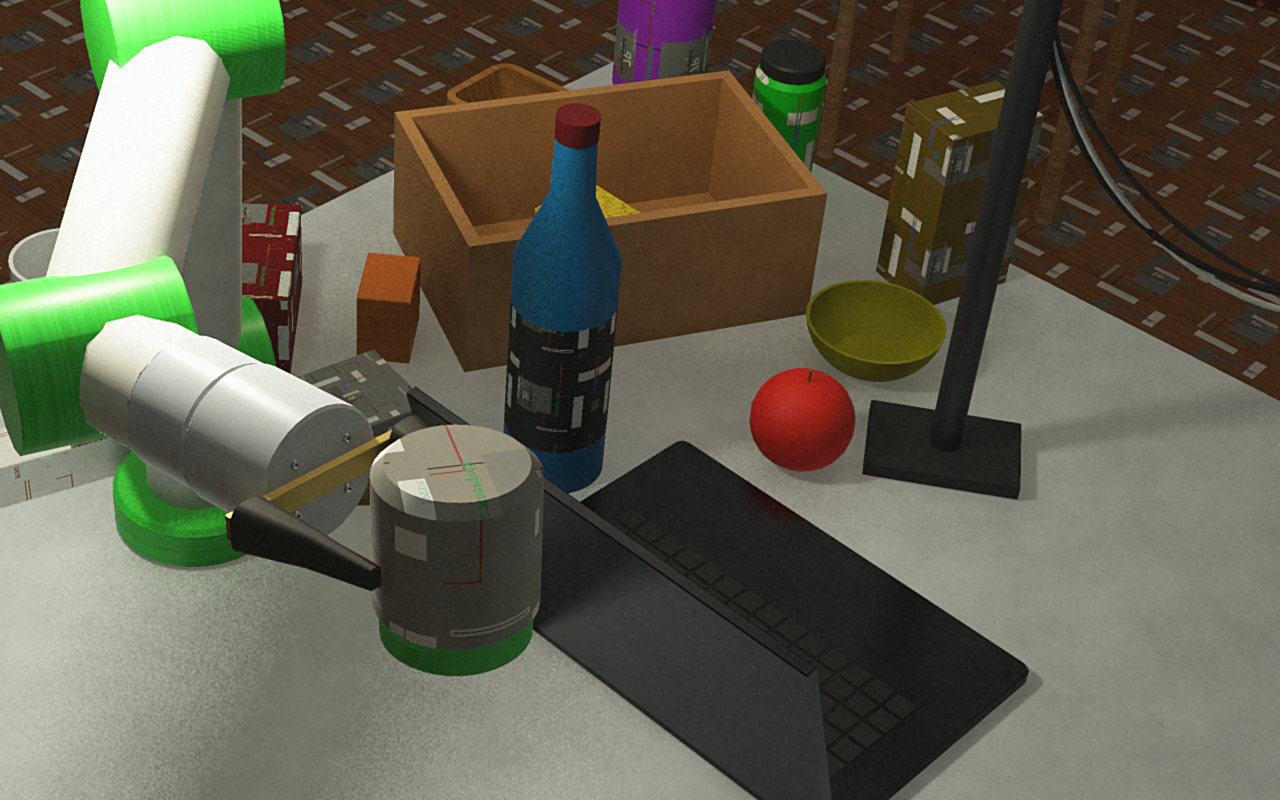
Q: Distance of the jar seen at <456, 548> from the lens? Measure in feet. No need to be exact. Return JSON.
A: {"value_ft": 3}
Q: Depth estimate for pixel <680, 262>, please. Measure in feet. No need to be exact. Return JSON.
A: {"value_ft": 5}
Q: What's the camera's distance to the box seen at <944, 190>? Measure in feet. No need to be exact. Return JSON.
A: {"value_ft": 6}
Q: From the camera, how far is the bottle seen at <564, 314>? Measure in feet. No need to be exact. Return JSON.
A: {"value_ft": 5}
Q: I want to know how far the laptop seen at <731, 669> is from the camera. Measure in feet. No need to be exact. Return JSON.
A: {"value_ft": 4}
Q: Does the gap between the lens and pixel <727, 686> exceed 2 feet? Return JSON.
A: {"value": true}
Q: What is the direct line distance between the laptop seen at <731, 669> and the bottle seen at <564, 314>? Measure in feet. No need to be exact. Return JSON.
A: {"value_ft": 1}
